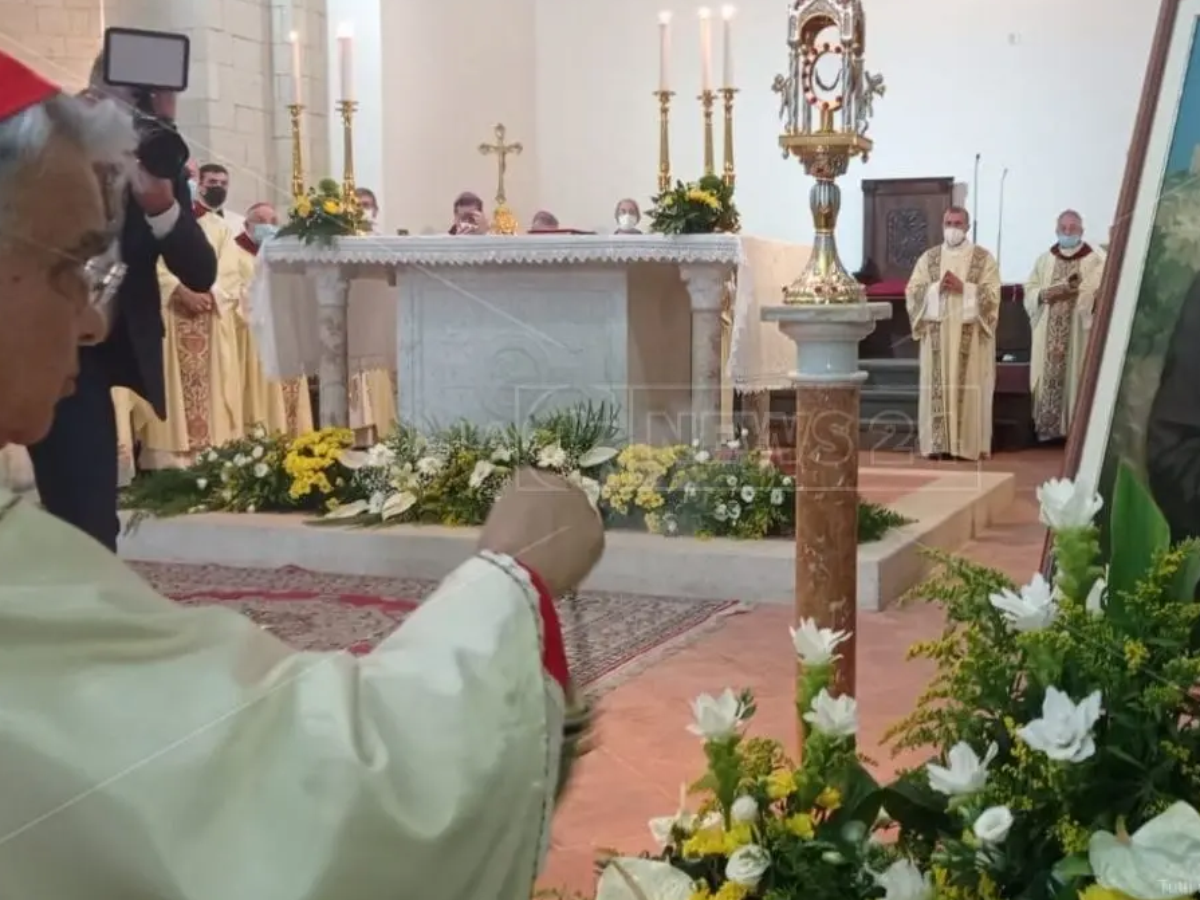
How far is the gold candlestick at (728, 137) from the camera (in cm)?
493.0
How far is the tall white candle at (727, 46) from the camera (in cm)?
499.6
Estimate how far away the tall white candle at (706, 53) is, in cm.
488.3
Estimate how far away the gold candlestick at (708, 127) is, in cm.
509.4
